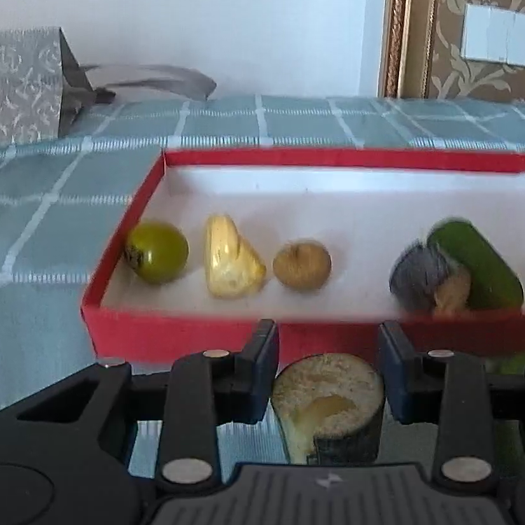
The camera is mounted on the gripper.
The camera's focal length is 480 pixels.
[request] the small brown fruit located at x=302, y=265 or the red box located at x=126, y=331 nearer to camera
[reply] The red box is nearer the lens.
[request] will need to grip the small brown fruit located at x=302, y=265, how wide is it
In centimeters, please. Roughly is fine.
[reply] The small brown fruit located at x=302, y=265: about 3 cm.
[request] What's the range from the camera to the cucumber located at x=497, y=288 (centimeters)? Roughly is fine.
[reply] It's 23 cm away.
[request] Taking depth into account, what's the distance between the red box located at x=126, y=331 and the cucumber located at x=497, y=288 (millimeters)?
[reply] I get 180 mm.
